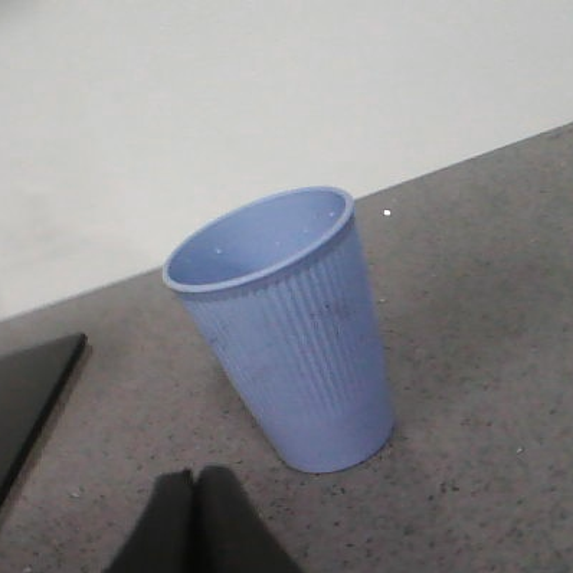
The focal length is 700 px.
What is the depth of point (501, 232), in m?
0.43
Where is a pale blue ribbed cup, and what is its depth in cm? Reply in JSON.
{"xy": [269, 280], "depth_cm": 24.8}
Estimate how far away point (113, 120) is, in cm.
57.5
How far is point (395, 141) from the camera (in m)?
0.55
